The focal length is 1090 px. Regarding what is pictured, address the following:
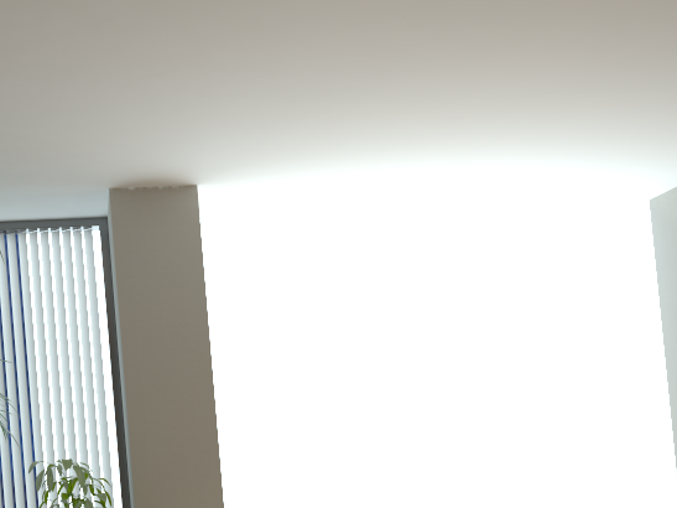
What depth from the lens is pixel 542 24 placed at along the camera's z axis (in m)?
5.37

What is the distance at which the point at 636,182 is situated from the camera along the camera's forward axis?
29.3 feet

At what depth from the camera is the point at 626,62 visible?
604cm

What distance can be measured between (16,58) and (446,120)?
267 cm

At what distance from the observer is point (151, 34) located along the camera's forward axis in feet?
16.4

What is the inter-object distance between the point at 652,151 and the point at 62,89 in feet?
14.2

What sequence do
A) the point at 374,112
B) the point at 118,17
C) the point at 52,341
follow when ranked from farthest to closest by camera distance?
the point at 52,341
the point at 374,112
the point at 118,17

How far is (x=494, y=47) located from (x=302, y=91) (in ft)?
3.38

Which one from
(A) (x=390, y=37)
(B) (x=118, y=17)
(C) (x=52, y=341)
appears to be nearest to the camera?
(B) (x=118, y=17)

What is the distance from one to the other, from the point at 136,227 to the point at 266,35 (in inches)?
106

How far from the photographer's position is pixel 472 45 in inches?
219

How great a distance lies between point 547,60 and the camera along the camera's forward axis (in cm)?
587

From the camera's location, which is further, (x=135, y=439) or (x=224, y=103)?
(x=135, y=439)

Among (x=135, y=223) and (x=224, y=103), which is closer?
(x=224, y=103)

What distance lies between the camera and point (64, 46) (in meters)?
5.04

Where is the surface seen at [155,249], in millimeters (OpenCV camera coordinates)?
(-1254, -26, 7509)

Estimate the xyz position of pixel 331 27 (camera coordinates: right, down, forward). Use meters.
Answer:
(-0.04, -1.01, 5.15)

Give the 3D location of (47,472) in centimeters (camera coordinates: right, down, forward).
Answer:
(-188, 140, 689)

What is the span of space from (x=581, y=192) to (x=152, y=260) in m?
3.64

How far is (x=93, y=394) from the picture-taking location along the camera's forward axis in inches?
320

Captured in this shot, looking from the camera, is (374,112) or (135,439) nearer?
(374,112)

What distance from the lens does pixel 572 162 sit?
8.08 m

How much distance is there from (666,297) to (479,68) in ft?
13.9
